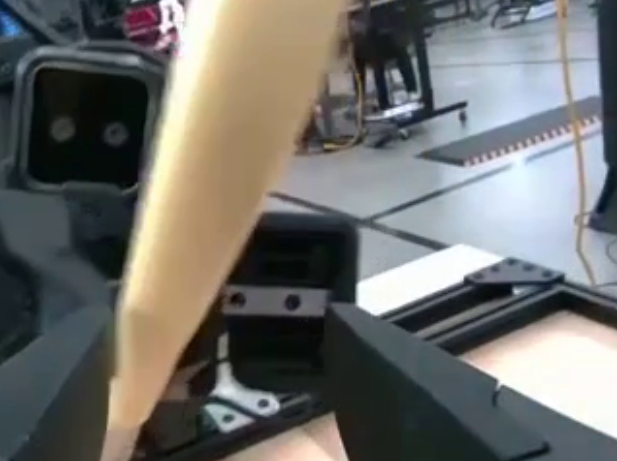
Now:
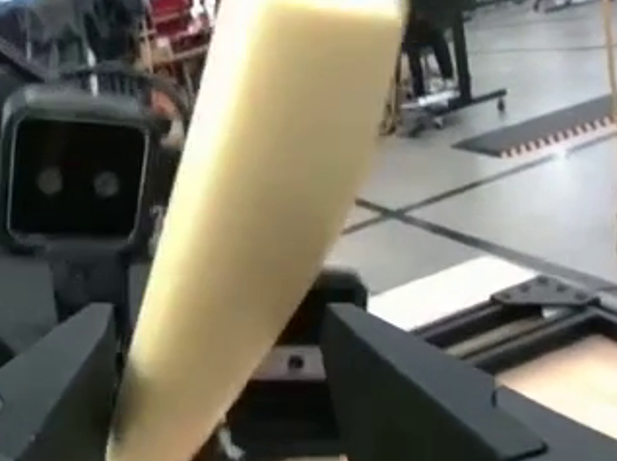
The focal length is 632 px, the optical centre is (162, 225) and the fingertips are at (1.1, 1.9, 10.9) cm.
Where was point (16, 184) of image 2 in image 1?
[32, 131]
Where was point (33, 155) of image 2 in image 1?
[48, 104]
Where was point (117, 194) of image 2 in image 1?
[125, 143]
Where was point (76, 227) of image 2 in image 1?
[86, 177]
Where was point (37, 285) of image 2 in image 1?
[54, 216]
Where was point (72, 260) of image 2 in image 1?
[84, 201]
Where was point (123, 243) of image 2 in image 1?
[129, 189]
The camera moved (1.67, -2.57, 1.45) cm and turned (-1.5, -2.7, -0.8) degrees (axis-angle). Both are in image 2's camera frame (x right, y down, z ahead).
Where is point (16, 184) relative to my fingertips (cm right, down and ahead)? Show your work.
Match in image 1: (32, 131)
Lens distortion: small
With the camera's turn undone = (32, 131) rotated by (1.5, 2.7, 0.8) degrees = (64, 113)
Parallax in y = 113 − 184 = -71 px
Pixels from centre = 113 − 225 = -112 px
Depth = (focal length × move down − pixels from centre × move ahead) / parallax = (632 × (-2.57) − (-112) × 1.45) / (-71) = (-1624.24 − (-162.4)) / (-71) = -1461.84 / (-71) = 20.6 cm
Right of the camera = (x − centre x) × depth / focal length = (16 − 162) × 20.6 / 632 = -4.8 cm
Down from the camera = (y − centre y) × depth / focal length = (184 − 225) × 20.6 / 632 = -1.3 cm
Offset = (right, down, depth) − fingertips = (-4.8, -1.3, 20.6) − (1.1, 1.9, 10.9) = (-5.9, -3.2, 9.7) cm
Would closing now pinch that exact spot? no
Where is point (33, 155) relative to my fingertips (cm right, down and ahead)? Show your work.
Match in image 1: (48, 104)
Lens distortion: small
With the camera's turn undone = (48, 104) rotated by (1.5, 2.7, 0.8) degrees = (80, 86)
Parallax in y = 86 − 155 = -69 px
Pixels from centre = 86 − 225 = -139 px
Depth = (focal length × move down − pixels from centre × move ahead) / parallax = (632 × (-2.57) − (-139) × 1.45) / (-69) = (-1624.24 − (-201.55)) / (-69) = -1422.69 / (-69) = 20.6 cm
Right of the camera = (x − centre x) × depth / focal length = (33 − 162) × 20.6 / 632 = -4.2 cm
Down from the camera = (y − centre y) × depth / focal length = (155 − 225) × 20.6 / 632 = -2.3 cm
Offset = (right, down, depth) − fingertips = (-4.2, -2.3, 20.6) − (1.1, 1.9, 10.9) = (-5.3, -4.2, 9.7) cm
Would closing now pinch that exact spot? no
